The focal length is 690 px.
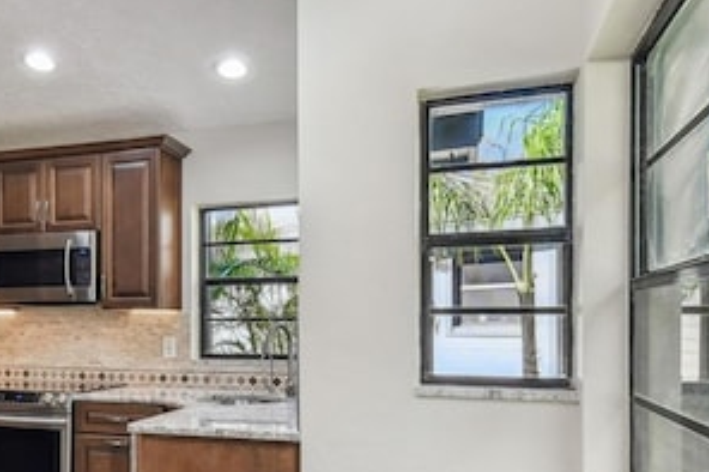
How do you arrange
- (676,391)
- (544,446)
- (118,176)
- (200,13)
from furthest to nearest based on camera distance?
(118,176)
(200,13)
(544,446)
(676,391)

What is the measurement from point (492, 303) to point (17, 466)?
2.75 metres

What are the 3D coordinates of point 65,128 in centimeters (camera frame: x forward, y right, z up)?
(400, -175, 66)

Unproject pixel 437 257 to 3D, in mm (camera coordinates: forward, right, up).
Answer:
(2402, 250, -83)

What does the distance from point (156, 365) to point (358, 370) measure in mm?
2148

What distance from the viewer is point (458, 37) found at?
2362 mm

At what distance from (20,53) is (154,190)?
3.24 feet

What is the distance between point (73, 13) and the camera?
3.02m

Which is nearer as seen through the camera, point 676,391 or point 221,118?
point 676,391

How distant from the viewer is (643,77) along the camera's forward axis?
2159mm

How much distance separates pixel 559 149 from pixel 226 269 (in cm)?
224

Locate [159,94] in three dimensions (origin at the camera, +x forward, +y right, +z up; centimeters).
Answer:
(370, -107, 76)

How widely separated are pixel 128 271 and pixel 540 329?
2.34m

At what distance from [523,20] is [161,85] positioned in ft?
6.45

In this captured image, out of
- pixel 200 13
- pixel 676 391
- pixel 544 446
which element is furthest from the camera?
pixel 200 13

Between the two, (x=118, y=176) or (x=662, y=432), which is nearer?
(x=662, y=432)

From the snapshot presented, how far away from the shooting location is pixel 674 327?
178cm

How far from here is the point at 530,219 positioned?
2.39 meters

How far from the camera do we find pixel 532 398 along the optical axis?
219cm

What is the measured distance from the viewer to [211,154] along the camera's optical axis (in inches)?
162

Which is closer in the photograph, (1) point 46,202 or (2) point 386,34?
(2) point 386,34

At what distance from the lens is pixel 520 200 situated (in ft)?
7.91

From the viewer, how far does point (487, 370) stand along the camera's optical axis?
7.61 feet
